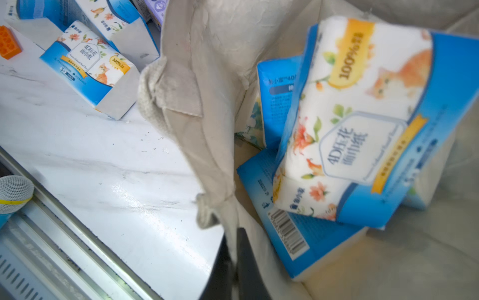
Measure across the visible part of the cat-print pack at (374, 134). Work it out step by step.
Actual span: about 12.0 cm
Opposite edges: (357, 224), (397, 25)
Apparent span = sqrt((397 - 357)^2 + (224 - 25)^2) = 203 px
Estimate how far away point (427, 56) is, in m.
0.077
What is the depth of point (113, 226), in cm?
29.3
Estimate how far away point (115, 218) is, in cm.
29.6
